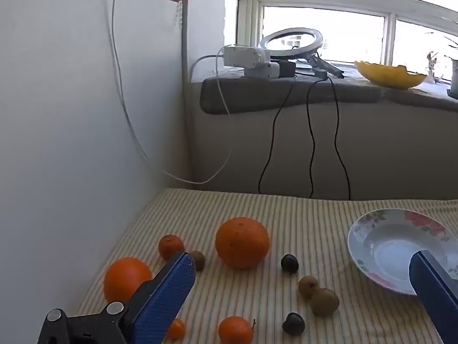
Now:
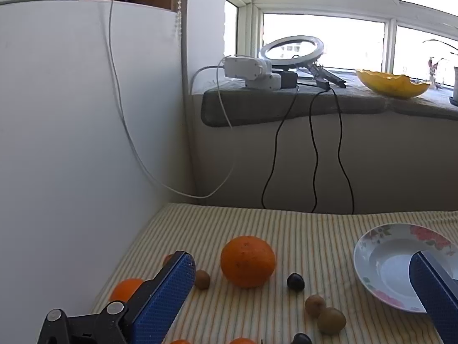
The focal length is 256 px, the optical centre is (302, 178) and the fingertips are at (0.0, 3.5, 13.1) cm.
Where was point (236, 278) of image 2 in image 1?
[230, 257]
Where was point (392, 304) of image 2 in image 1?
[385, 285]
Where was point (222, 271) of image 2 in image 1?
[217, 252]
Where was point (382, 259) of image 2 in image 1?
[376, 242]
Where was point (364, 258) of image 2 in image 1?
[358, 241]
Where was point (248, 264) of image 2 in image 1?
[241, 244]
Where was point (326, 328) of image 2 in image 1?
[319, 309]
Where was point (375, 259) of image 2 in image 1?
[369, 242]
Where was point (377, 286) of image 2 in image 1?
[370, 268]
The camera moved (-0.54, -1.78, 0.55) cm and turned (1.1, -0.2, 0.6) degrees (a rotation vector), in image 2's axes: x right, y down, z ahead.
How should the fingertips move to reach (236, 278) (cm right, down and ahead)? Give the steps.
In image 1: (230, 257)
Lens distortion: too large to triangulate
Estimated depth ≈ 29.3 cm
Right of the camera ≈ -8.3 cm
Down from the camera ≈ 12.4 cm
From the fingertips = (right, down, depth) - fingertips = (-8.3, 12.4, 29.3) - (0.0, 3.5, 13.1) = (-8.3, 8.9, 16.2) cm
Is that point where the fingertips would close? no
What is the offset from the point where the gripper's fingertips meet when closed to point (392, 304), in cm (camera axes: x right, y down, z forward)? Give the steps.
In image 1: (385, 285)
Lens distortion: too large to triangulate
Estimated depth ≈ 25.7 cm
Right of the camera ≈ 10.4 cm
Down from the camera ≈ 14.5 cm
From the fingertips = (right, down, depth) - fingertips = (10.4, 14.5, 25.7) - (0.0, 3.5, 13.1) = (10.4, 11.0, 12.6) cm
Is that point where the fingertips would close? no
